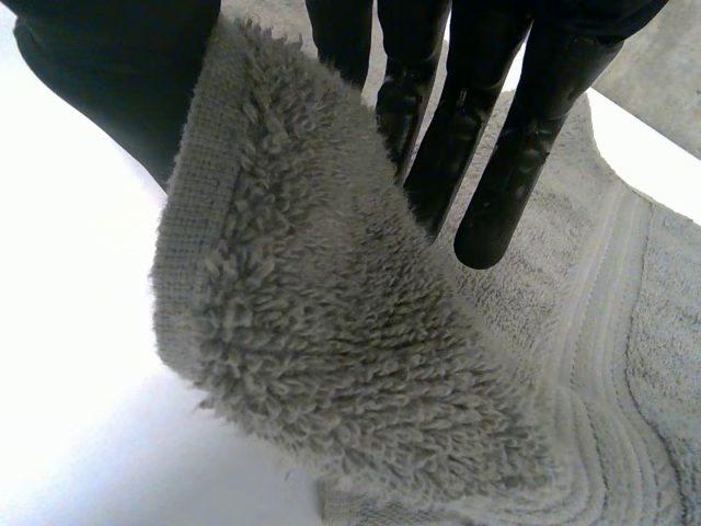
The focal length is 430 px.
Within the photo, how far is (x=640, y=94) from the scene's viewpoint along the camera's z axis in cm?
54.8

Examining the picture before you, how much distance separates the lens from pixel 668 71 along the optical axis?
0.522 m

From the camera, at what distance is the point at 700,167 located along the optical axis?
0.490 meters

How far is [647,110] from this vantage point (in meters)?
0.546
